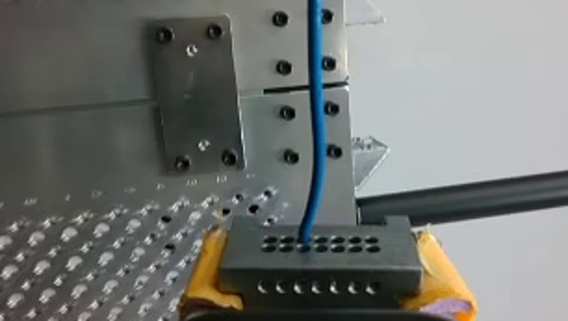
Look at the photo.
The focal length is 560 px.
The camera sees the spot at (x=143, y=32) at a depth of 35.4 cm.
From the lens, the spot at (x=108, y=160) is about 36.7 cm away.
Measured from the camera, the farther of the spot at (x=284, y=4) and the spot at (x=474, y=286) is the spot at (x=474, y=286).
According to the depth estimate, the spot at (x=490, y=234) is 45.1 cm from the camera.
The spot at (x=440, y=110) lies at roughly 42.7 cm from the camera.
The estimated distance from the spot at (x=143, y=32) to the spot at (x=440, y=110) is 22.4 cm.
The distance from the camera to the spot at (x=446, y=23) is 41.1 cm.
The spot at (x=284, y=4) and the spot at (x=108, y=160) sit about 15.2 cm from each other.
